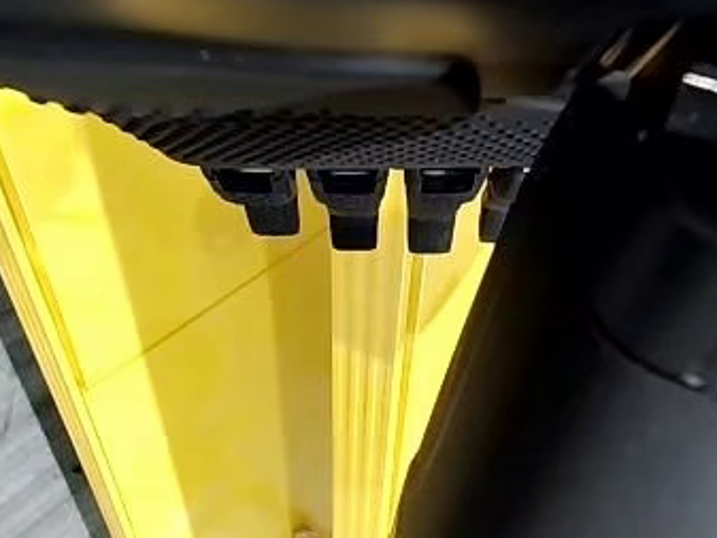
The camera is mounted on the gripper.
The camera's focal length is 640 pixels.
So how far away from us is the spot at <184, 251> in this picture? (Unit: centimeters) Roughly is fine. Approximately 67 cm.
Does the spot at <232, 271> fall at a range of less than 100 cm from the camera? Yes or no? Yes.
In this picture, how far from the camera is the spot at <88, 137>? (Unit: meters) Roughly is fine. Approximately 0.54 m.
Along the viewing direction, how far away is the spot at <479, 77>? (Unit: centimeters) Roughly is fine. Approximately 6 cm.
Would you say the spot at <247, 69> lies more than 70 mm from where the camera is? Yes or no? No.
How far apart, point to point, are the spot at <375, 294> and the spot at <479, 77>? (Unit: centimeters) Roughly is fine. Approximately 26 cm.
